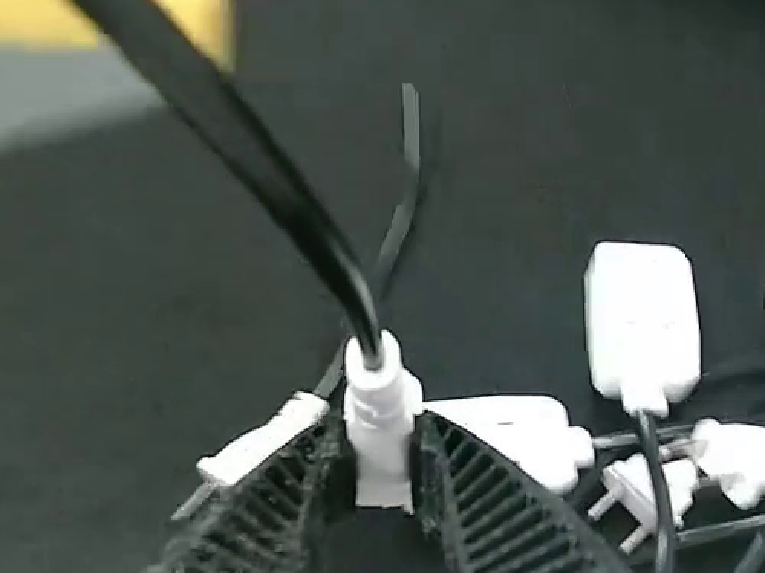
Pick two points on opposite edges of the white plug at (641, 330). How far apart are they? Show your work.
Real size ≈ 3.3 cm
Edge pixels: (586, 330), (698, 330)
Apparent size = 698 - 586 = 112 px
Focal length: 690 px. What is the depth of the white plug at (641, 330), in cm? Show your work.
Depth = focal length * real size / apparent size = 690 * 3.3 / 112 = 20.3 cm
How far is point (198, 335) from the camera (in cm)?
23.1
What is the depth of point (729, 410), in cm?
21.7
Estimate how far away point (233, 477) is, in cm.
19.4
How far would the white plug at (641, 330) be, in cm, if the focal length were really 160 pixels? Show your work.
Depth = focal length * real size / apparent size = 160 * 3.3 / 112 = 4.7 cm
